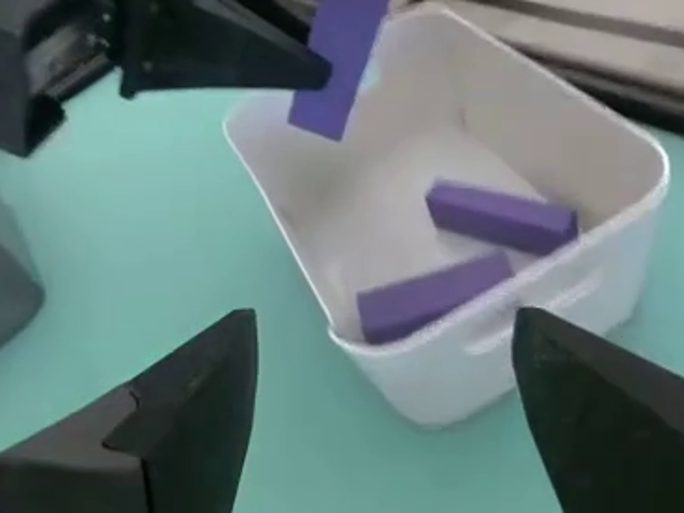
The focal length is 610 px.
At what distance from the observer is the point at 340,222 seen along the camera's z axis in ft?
1.173

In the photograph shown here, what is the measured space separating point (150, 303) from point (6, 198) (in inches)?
9.49

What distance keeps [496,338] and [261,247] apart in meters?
0.187

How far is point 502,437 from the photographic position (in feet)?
0.819

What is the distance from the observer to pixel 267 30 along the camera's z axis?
0.715 ft

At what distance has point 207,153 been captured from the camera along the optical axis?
453 millimetres

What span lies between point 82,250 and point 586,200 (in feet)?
1.098

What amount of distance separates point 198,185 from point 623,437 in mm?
392

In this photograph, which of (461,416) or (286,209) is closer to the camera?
(461,416)

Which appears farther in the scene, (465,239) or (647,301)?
(465,239)

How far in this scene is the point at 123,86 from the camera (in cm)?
22.6

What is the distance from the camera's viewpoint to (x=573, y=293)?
8.73 inches

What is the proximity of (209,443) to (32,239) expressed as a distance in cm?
44.7

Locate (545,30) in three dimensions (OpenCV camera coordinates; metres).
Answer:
(0.616, -0.686, 1.813)

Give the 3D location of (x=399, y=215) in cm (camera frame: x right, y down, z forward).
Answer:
(3.3, -2.4, 34.7)

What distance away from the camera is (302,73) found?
224 mm

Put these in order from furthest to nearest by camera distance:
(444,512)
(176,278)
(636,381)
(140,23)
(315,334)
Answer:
1. (176,278)
2. (315,334)
3. (444,512)
4. (140,23)
5. (636,381)

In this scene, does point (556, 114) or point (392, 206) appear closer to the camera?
point (556, 114)

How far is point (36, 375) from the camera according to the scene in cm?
36.3

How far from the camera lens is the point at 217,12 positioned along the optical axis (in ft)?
0.694

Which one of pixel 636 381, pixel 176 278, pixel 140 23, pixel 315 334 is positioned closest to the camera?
pixel 636 381

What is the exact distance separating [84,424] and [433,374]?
0.170 metres

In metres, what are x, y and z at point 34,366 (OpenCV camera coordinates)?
(-0.190, 0.068, 0.368)
